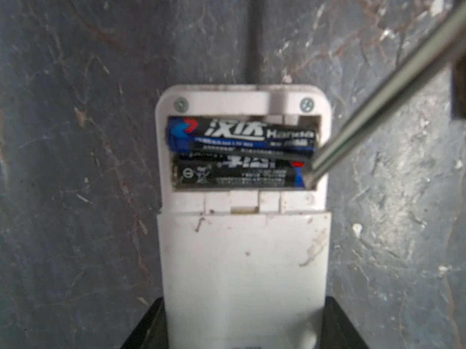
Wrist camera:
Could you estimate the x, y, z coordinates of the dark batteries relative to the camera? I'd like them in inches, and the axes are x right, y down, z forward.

(-0.1, 0.0, 3.0)

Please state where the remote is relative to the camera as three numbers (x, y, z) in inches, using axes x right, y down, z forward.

(0.0, 1.1, 3.1)

